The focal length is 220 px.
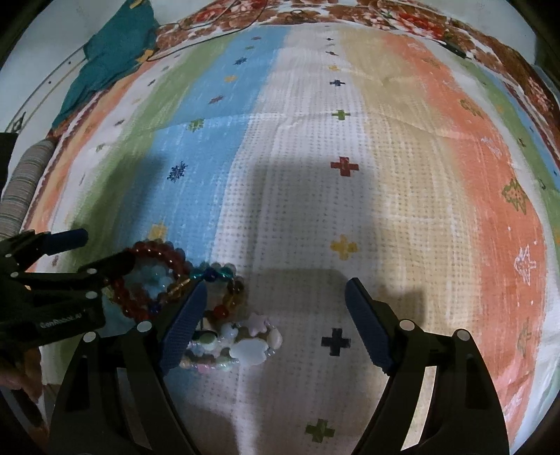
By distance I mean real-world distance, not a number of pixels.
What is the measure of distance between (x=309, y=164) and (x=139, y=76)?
20.45 inches

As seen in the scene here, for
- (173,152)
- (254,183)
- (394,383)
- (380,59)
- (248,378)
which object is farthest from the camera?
(380,59)

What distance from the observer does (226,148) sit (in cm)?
17.1

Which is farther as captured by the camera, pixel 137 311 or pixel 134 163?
pixel 134 163

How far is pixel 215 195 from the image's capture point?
153 millimetres

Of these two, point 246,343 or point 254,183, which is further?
point 254,183

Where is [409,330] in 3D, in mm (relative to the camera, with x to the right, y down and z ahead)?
(50, 40, 65)

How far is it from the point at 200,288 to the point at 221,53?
16.06 inches

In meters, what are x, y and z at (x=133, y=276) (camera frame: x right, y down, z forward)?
(-0.116, 0.038, 0.140)

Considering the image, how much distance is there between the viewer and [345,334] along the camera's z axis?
4.13 inches

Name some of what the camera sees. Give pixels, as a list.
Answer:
- thin cable [219, 18]
- striped roll [25, 175]
- red bracelet [154, 251]
- pastel heart-and-star bracelet [245, 346]

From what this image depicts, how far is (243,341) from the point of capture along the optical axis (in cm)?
11.1

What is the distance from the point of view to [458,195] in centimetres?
12.4

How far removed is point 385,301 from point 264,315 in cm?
7.0

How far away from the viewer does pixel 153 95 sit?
0.857ft

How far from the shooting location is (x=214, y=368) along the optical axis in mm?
107

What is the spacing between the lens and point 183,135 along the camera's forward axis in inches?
7.62

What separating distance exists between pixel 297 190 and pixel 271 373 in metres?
0.12
